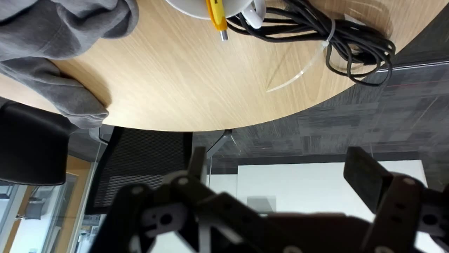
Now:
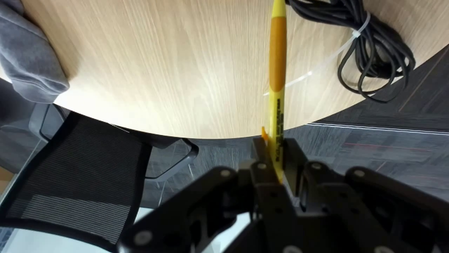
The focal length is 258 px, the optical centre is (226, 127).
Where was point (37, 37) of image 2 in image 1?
[75, 87]
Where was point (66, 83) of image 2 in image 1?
[105, 111]
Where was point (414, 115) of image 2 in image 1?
out of view
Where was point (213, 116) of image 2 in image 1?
[229, 112]
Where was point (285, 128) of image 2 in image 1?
[296, 110]
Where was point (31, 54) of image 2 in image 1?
[74, 101]
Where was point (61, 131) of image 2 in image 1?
[114, 134]
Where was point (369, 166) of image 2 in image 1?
[418, 104]
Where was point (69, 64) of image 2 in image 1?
[103, 97]
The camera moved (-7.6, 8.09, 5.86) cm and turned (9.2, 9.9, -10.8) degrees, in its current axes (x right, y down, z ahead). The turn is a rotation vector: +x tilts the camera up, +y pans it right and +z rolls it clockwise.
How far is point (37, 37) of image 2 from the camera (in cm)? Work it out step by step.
In image 1: (75, 87)
Lens distortion: small
With the camera's turn undone = (75, 87) rotated by (-9.2, -9.9, 10.8) degrees = (20, 91)
Parallax in y = 91 - 37 = 54 px
Pixels from centre = 91 - 127 = -36 px
Depth = (focal length × move down - pixels from centre × move ahead) / parallax = (258 × 8.09 - (-36) × 5.86) / 54 = (2087.22 - (-210.96)) / 54 = 2298.18 / 54 = 42.6 cm
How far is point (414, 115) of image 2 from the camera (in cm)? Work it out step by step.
In image 1: out of view, so can't triangulate
Estimated depth ≈ 154.0 cm
